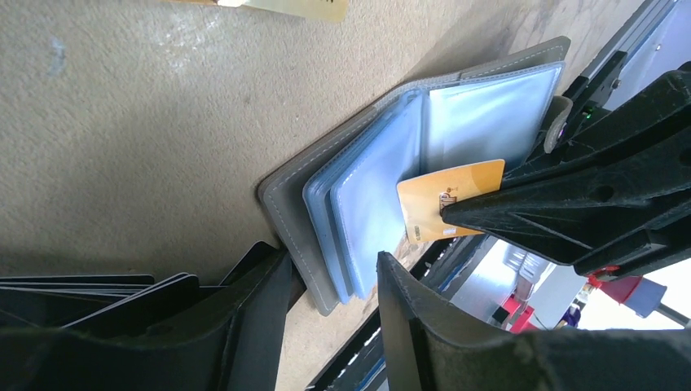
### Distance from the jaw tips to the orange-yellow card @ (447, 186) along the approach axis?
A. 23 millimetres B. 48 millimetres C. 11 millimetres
B

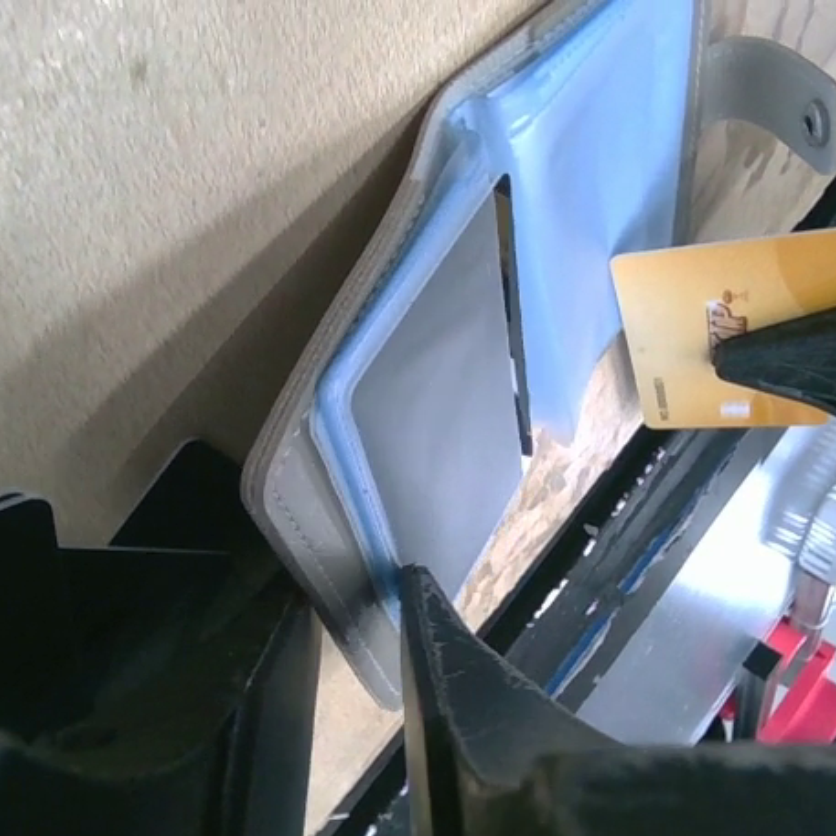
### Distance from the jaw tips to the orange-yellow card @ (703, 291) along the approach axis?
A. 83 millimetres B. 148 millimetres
A

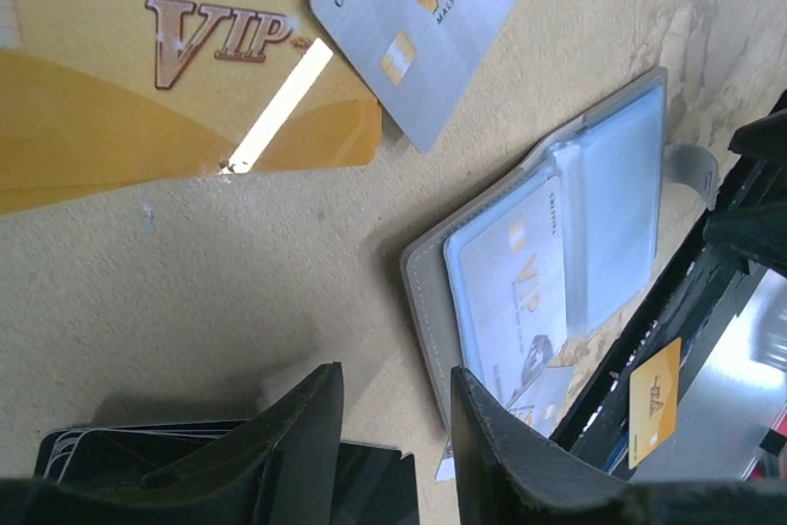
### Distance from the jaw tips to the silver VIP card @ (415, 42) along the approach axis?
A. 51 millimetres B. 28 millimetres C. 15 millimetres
A

